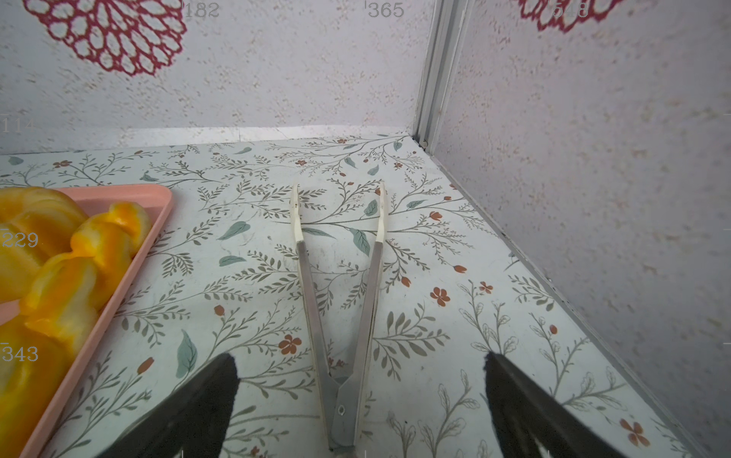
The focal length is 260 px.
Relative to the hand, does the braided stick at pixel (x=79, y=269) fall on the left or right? left
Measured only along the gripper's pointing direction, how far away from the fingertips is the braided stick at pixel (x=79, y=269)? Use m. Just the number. 0.086
